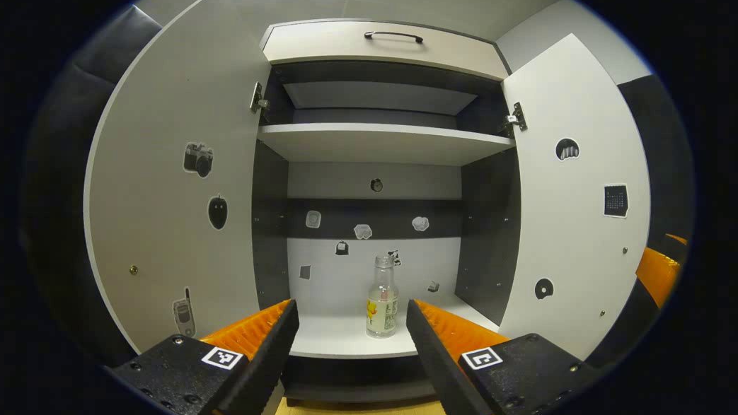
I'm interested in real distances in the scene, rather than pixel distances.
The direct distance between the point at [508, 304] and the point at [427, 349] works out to fourteen inches.
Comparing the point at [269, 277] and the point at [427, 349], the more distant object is the point at [269, 277].
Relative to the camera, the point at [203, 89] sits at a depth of six inches.
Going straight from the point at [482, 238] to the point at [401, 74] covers seventeen inches.
